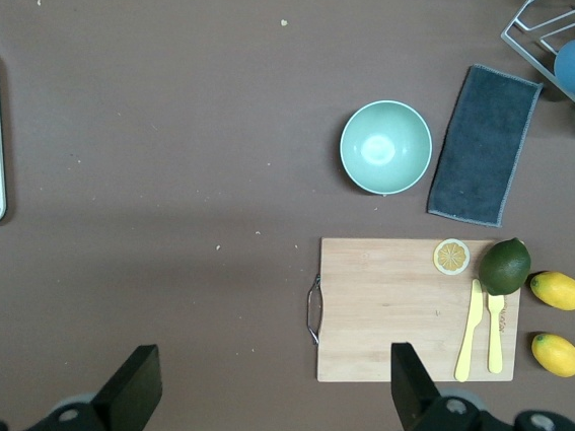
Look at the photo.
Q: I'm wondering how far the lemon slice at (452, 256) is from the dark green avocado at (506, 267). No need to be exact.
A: 8 centimetres
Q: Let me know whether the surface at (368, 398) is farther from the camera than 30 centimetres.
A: Yes
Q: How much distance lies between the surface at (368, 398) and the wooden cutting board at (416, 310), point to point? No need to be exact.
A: 17 centimetres
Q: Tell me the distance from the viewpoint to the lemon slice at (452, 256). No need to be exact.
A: 61 centimetres
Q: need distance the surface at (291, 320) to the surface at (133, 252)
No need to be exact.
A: 27 centimetres
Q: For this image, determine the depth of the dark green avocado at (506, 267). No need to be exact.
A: 55 centimetres
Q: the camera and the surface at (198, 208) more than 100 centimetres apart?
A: No
